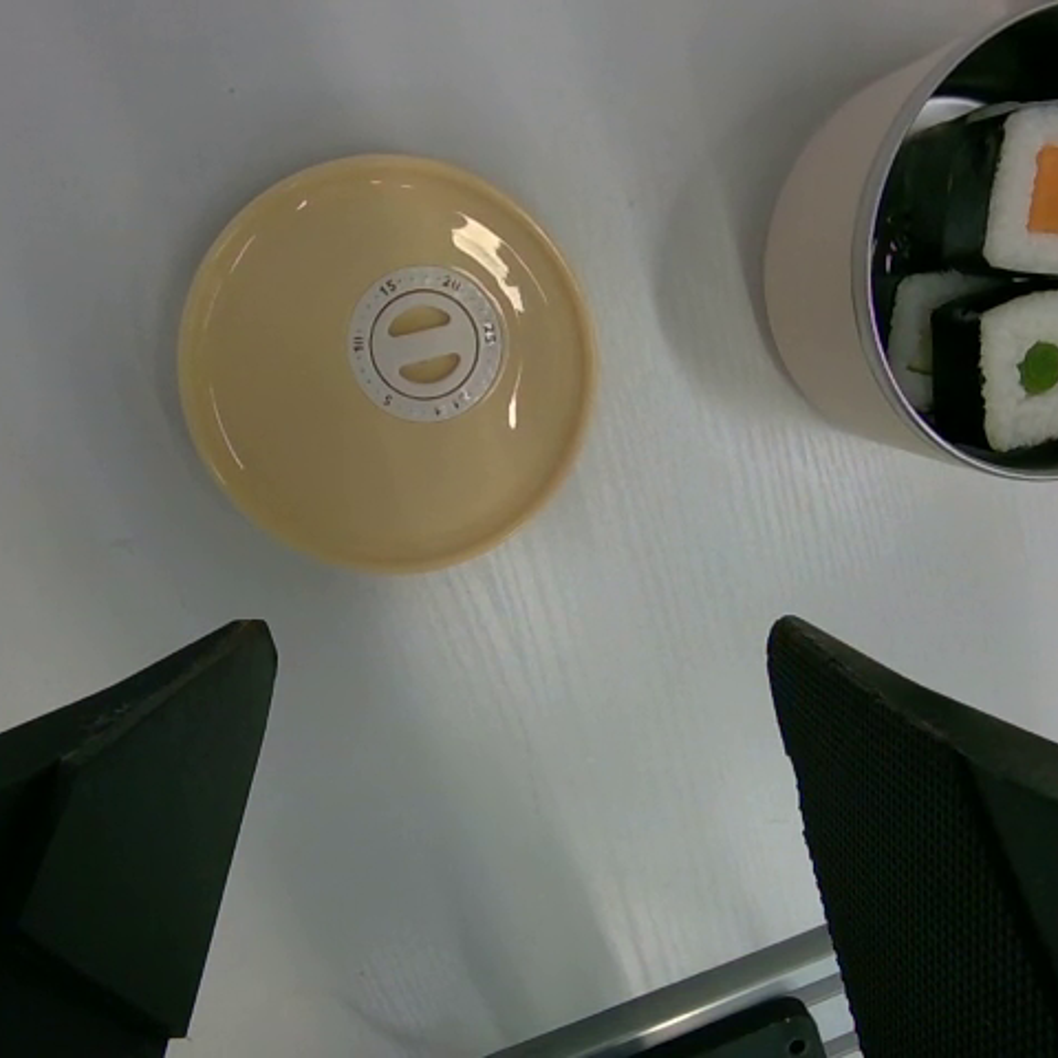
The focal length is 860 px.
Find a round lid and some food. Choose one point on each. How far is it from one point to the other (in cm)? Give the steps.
Round lid: pixel (386, 351), depth ≈ 24.1 cm
Food: pixel (1028, 364), depth ≈ 23.0 cm
Difference in the image plane ≈ 17.4 cm
Depth difference = 24.1 - 23.0 = 1.1 cm
Distance = sqrt(difference in the image plane^2 + depth difference^2) = sqrt(17.4^2 + 1.1^2) = 17.4 cm
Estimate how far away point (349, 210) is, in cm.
22.8
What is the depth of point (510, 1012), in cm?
31.3
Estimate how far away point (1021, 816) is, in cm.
7.2
